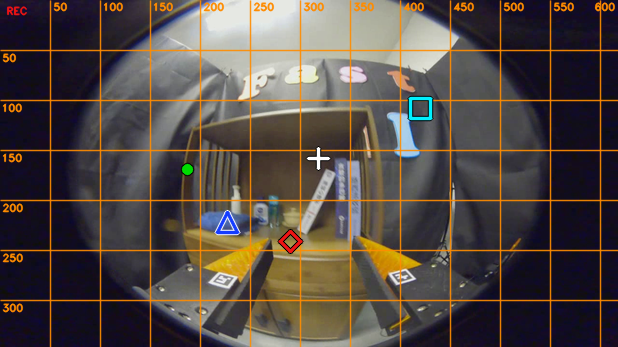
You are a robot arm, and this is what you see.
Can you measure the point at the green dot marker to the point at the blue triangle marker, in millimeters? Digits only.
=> 232
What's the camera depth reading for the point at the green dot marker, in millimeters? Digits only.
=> 380
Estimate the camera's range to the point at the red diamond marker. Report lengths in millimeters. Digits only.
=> 422
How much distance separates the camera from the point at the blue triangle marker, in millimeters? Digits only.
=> 405
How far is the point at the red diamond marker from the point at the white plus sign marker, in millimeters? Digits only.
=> 437
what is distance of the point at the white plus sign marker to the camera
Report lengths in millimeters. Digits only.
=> 712
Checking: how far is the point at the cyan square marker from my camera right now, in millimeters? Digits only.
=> 748
